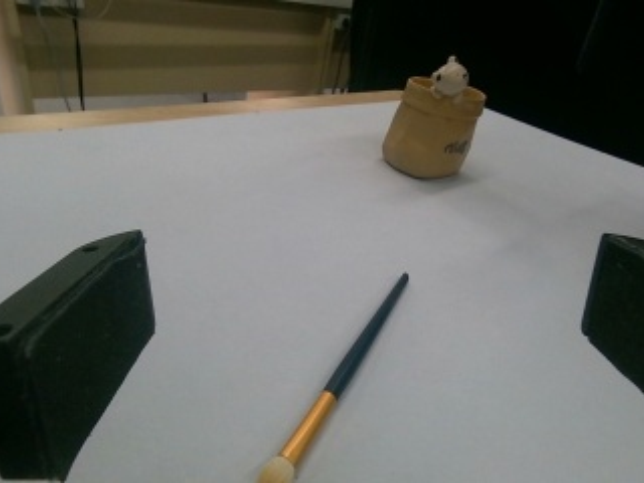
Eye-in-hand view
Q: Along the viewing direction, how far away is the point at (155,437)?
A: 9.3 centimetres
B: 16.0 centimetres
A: B
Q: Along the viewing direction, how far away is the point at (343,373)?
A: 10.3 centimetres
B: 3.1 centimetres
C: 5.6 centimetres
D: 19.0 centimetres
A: D
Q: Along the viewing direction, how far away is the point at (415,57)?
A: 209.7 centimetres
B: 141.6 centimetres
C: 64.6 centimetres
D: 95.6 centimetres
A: B
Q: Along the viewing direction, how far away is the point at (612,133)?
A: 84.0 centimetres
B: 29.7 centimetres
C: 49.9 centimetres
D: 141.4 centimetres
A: A
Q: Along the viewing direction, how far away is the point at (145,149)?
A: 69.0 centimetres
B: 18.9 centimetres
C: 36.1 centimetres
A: C
